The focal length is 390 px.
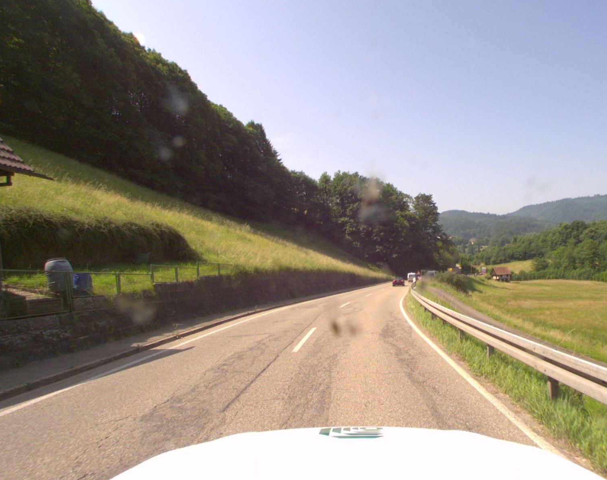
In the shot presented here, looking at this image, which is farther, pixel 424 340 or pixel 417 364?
pixel 424 340

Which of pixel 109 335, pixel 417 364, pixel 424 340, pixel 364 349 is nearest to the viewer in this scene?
pixel 417 364

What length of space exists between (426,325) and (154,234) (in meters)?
14.5

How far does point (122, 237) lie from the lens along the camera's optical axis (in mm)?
18059

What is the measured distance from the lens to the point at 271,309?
2071cm

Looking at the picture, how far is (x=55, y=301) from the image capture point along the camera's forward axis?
8.98 m

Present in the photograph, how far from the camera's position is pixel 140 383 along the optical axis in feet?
20.3

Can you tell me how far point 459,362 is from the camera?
21.4 feet

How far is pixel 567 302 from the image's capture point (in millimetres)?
72843

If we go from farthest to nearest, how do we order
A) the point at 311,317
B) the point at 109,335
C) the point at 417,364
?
1. the point at 311,317
2. the point at 109,335
3. the point at 417,364

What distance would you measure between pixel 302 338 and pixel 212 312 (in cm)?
881

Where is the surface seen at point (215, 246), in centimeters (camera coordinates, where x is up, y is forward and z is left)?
(-53, 2659, 564)

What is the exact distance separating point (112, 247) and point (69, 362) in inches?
441

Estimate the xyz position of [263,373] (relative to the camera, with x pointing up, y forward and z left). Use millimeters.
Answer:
(-2204, 6472, 632)

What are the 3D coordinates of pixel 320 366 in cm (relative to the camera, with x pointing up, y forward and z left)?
(-219, 668, -33)

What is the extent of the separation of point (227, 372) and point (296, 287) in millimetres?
23875

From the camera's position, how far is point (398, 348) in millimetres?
7995

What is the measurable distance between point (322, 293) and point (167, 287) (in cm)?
2351

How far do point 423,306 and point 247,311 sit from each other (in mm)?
8950

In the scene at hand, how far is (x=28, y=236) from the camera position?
46.1 feet

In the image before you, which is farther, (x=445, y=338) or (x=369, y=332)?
(x=369, y=332)

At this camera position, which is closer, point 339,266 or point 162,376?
point 162,376

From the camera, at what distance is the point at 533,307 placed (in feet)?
232
